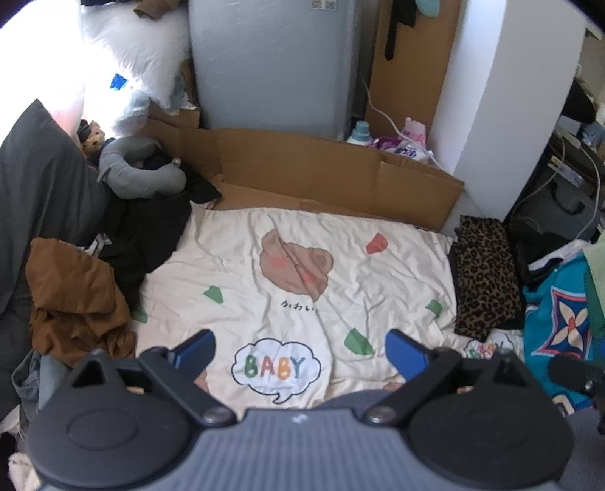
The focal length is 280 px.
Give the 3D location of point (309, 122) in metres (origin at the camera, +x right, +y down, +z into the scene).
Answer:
(0.011, -0.396, 0.707)

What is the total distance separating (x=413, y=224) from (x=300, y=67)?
1.806ft

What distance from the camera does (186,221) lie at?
696mm

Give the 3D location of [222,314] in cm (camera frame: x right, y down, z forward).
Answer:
(-18.5, 10.9, 59.8)

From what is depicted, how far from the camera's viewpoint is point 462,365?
0.274 ft

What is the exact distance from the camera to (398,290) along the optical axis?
0.659 m

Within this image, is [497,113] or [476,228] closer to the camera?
[497,113]

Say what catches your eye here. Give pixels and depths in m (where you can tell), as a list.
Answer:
- folded leopard-print garment (484, 280): 0.598 m
- cream bear-print bedsheet (235, 272): 0.663 m
- crumpled brown garment (76, 302): 0.436 m
- flattened cardboard sheet (321, 170): 0.763 m
- grey neck pillow (138, 173): 0.629 m
- dark pillow (38, 181)

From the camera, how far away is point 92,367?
7.3cm

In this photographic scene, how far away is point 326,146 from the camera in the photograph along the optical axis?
2.286 feet

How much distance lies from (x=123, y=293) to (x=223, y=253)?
272 mm

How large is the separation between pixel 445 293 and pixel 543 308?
0.277 metres

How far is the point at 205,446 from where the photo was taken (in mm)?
46

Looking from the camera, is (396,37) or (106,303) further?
(396,37)

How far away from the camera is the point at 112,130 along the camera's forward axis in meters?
0.658

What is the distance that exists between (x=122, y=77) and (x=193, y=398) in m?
1.135

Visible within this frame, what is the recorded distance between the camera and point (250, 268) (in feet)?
2.206
